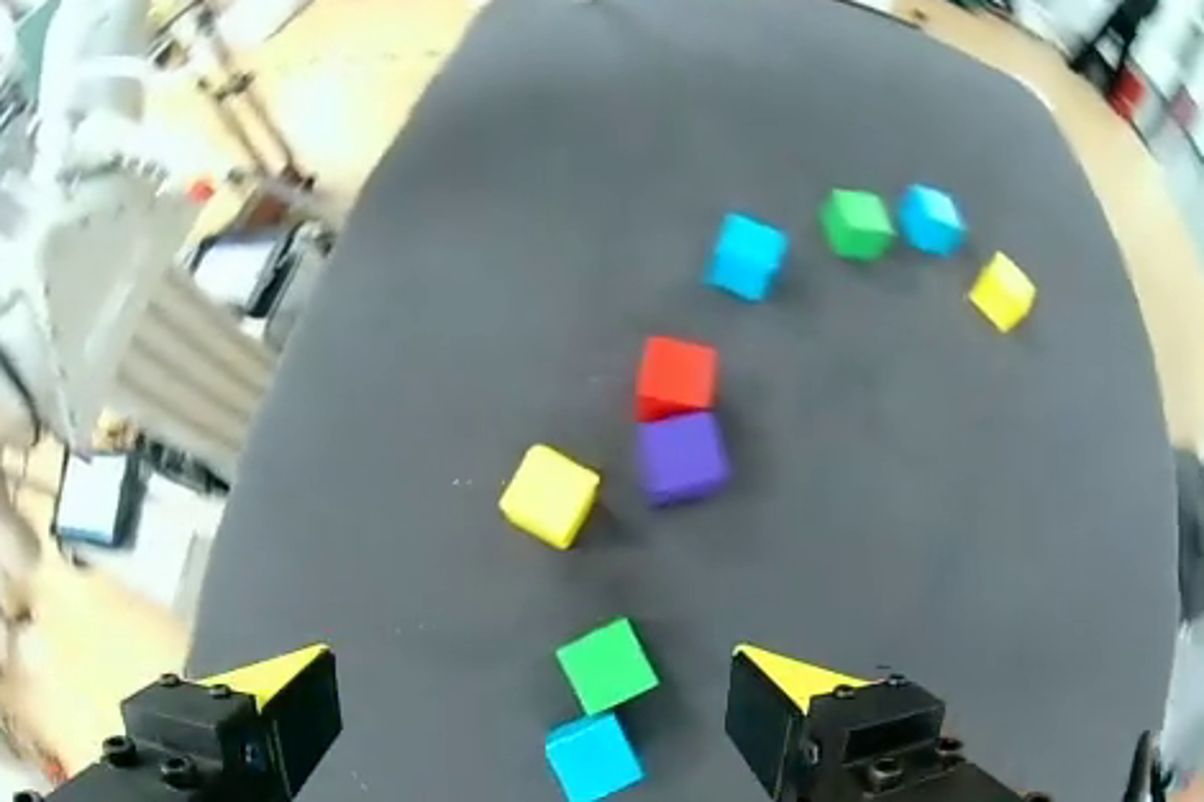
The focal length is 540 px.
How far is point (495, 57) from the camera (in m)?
0.361
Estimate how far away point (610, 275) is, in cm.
28.3
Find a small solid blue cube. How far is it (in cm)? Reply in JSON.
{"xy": [595, 764], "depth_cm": 18.6}
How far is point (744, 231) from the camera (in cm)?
25.2
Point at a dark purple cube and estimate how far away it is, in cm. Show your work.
Pixel: (680, 447)
Edges: (640, 467), (723, 450)
Apparent size = sqrt((723 - 640)^2 + (467 - 450)^2) = 85 px
Actual size ≈ 3.6 cm
Depth = focal length * actual size / apparent size = 540 * 3.6 / 85 = 22.9 cm
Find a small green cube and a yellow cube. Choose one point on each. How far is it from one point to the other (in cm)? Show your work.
Small green cube: pixel (605, 664), depth ≈ 19.8 cm
Yellow cube: pixel (549, 495), depth ≈ 21.8 cm
Difference across the image ≈ 6.8 cm
Depth difference = 21.8 - 19.8 = 2.0 cm
Distance = sqrt(difference across the image^2 + depth difference^2) = sqrt(6.8^2 + 2.0^2) = 7.1 cm
